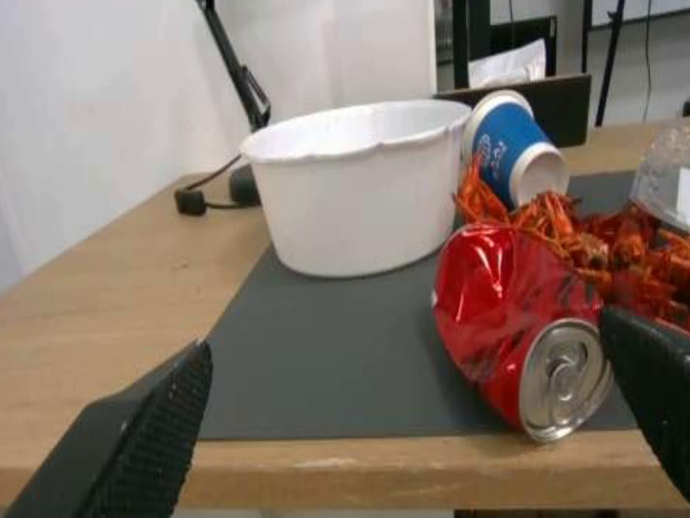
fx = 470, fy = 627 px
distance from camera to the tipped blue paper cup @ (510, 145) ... 0.476 m
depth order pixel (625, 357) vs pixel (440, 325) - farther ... Pixel (440, 325)
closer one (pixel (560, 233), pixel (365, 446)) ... Pixel (365, 446)
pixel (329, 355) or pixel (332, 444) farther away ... Pixel (329, 355)
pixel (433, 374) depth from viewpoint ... 0.286 m
